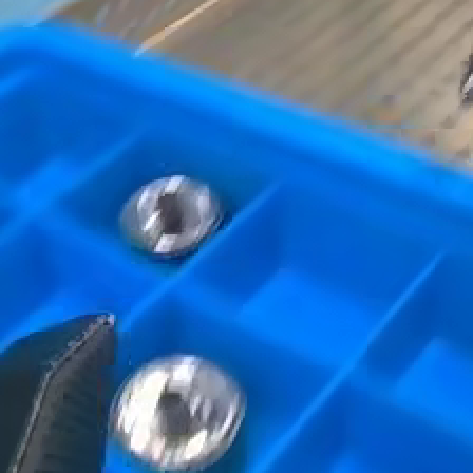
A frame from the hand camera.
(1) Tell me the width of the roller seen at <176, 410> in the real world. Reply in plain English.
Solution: The estimated width of the roller seen at <176, 410> is 3.2 cm.
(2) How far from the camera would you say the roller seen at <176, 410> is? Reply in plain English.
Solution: As far as I can tell, the roller seen at <176, 410> is 21.4 cm from the camera.
